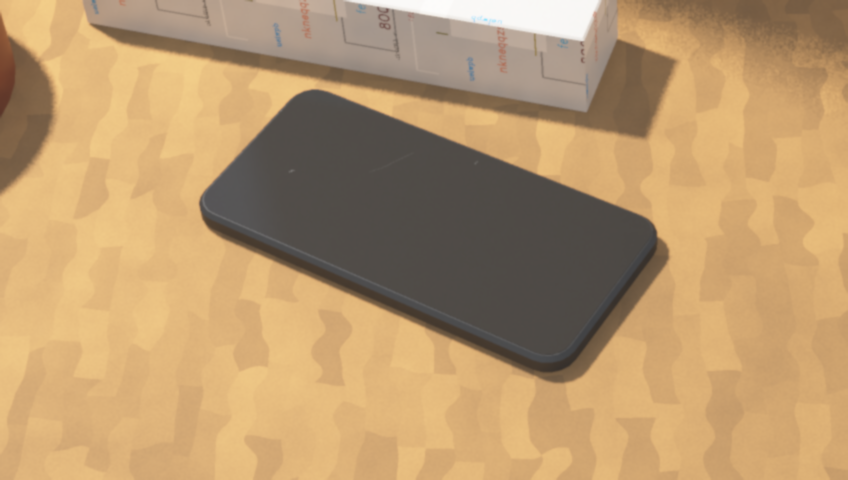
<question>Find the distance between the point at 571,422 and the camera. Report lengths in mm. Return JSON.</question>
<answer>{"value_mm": 700}</answer>
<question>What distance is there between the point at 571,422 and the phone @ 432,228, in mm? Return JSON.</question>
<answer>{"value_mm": 91}</answer>
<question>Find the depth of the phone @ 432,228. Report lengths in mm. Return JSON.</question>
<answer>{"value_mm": 751}</answer>
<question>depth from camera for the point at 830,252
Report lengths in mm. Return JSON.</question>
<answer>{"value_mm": 740}</answer>
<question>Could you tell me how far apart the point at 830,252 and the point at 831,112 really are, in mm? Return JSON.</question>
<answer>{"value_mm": 67}</answer>
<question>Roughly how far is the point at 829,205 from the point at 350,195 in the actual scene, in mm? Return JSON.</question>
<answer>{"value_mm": 165}</answer>
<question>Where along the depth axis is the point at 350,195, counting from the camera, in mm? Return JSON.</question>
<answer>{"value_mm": 765}</answer>
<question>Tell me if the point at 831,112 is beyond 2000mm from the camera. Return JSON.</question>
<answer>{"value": false}</answer>
